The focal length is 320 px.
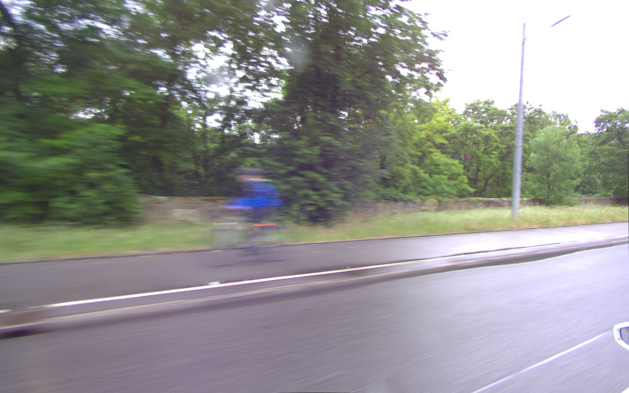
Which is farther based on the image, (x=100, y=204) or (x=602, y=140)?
(x=602, y=140)

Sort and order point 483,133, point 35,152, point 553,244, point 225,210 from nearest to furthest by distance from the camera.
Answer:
point 35,152 → point 553,244 → point 225,210 → point 483,133

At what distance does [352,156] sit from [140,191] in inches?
332

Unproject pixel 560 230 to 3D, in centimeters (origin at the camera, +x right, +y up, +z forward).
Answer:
(971, -122, 1289)

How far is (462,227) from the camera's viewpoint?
39.8 ft

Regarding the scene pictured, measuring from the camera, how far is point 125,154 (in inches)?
471

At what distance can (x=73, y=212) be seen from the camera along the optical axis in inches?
332

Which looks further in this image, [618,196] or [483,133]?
[618,196]

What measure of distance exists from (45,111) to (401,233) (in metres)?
11.7

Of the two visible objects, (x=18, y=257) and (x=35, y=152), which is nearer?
(x=18, y=257)

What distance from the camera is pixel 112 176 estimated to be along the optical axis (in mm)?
9551

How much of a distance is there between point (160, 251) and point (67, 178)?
16.6 feet

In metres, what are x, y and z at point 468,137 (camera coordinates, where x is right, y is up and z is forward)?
(14.51, 5.64, 30.79)

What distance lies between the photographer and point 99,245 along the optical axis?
22.4ft

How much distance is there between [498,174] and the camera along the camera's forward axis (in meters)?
40.4

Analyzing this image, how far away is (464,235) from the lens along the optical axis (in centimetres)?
1075

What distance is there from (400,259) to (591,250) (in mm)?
6782

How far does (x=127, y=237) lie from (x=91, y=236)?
0.66 meters

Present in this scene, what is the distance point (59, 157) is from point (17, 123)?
5.95 ft

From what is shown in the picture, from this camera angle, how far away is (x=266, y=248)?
6667 millimetres

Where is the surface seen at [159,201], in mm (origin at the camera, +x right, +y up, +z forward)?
(-5533, -94, 11343)

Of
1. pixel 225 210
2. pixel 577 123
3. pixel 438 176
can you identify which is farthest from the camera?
pixel 577 123

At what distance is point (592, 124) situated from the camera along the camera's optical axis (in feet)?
111
